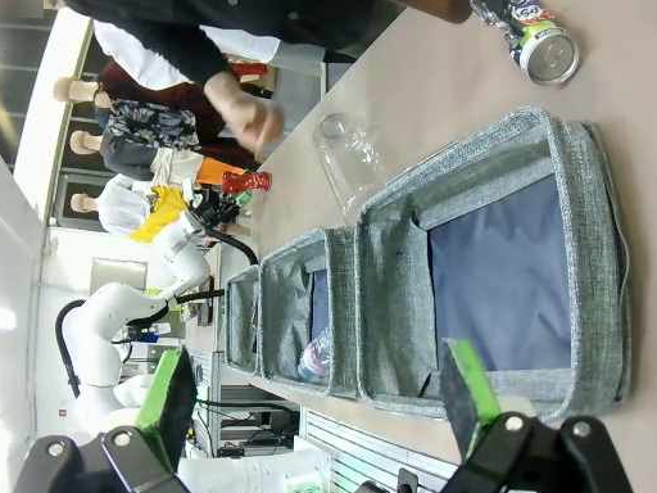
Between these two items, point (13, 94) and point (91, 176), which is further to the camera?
point (91, 176)

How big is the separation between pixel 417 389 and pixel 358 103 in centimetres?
46.9

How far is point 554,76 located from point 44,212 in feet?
16.93

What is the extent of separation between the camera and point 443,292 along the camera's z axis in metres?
0.50

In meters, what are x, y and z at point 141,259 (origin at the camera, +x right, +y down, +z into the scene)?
(-2.180, 0.166, 5.129)

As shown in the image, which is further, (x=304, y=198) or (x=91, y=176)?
(x=91, y=176)

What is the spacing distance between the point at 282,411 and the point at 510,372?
2587 millimetres

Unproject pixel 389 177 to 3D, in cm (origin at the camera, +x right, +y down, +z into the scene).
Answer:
(8.6, -9.6, 64.3)

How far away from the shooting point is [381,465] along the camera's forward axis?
0.83 metres

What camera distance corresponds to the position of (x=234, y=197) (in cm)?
121.9

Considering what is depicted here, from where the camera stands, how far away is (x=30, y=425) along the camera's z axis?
12.924ft

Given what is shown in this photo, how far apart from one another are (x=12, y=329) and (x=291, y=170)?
4067mm

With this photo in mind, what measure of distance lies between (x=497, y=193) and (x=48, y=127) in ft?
16.60

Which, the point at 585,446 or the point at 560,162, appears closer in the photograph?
the point at 585,446

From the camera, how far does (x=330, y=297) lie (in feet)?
1.87

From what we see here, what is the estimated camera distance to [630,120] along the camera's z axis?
30.1 cm

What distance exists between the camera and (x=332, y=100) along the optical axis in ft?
2.79

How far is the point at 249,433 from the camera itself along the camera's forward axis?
105.10 inches

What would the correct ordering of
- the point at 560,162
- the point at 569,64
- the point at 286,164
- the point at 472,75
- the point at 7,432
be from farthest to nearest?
1. the point at 7,432
2. the point at 286,164
3. the point at 472,75
4. the point at 569,64
5. the point at 560,162

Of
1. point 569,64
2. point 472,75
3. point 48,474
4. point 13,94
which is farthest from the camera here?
point 13,94

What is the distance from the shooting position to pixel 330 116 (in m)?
0.83

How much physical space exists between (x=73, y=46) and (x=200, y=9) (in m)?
4.54

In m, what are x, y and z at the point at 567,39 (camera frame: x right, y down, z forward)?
(0.204, -0.172, 0.328)
